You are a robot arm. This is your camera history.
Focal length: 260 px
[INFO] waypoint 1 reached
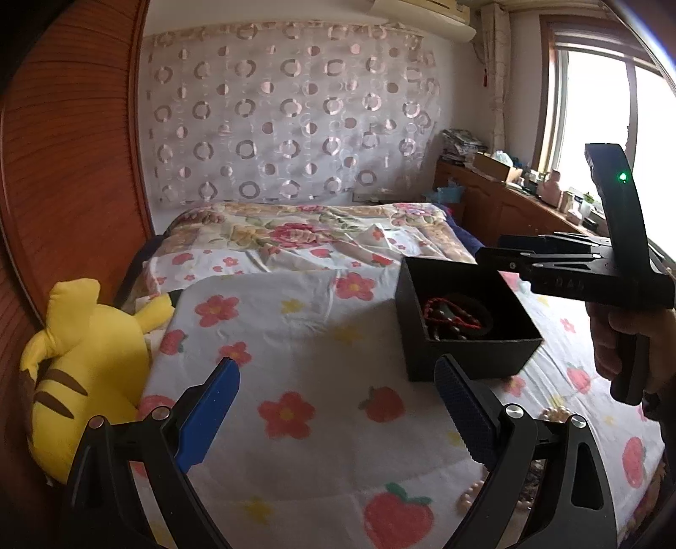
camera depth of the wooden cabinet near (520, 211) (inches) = 50
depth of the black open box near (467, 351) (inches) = 7
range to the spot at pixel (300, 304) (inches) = 12
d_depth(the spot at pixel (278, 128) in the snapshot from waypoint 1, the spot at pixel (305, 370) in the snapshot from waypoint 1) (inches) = 54
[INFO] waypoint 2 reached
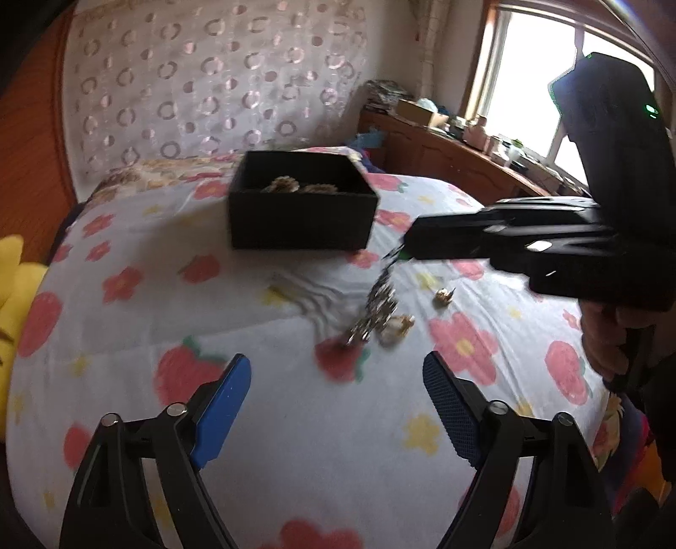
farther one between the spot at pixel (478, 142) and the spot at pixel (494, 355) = spot at pixel (478, 142)
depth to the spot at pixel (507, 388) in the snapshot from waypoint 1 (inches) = 8
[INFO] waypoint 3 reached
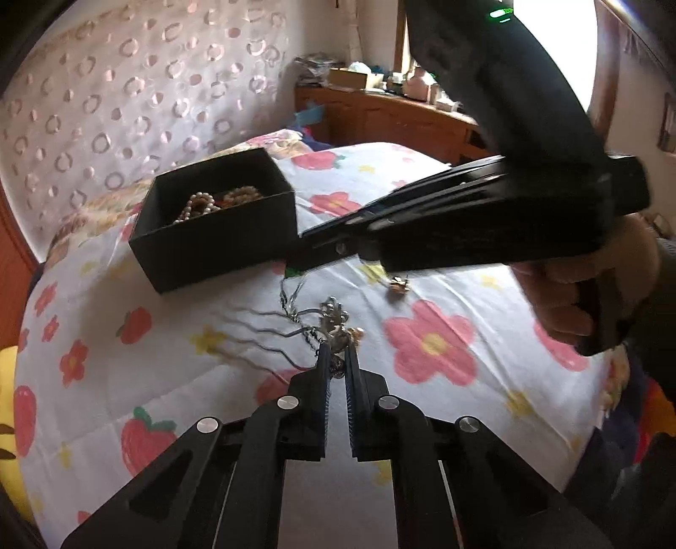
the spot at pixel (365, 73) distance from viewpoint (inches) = 50
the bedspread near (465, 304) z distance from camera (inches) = 7
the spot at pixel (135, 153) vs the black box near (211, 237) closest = black box near (211, 237)
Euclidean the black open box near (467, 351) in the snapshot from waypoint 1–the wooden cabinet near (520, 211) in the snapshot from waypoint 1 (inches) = 63
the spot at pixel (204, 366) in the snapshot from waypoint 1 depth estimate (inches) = 8
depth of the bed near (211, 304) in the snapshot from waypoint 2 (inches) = 7
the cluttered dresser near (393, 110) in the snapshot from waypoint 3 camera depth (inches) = 49
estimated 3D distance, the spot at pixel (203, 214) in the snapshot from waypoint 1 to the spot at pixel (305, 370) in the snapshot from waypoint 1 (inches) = 43
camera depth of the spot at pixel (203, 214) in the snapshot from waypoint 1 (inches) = 41
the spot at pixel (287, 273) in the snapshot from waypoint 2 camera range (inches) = 8
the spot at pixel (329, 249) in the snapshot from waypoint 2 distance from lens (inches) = 9
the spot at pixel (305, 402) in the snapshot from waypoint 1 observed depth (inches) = 8
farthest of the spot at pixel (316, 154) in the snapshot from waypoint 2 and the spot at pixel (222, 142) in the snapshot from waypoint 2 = spot at pixel (222, 142) in the snapshot from waypoint 2
